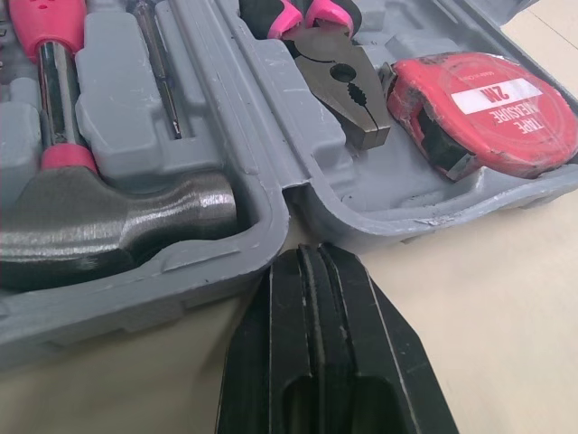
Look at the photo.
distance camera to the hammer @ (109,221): 7.8 centimeters
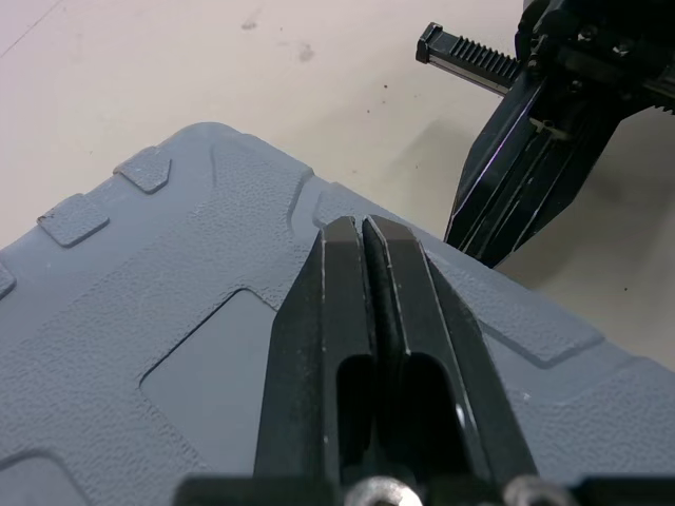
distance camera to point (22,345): 9.2 centimeters
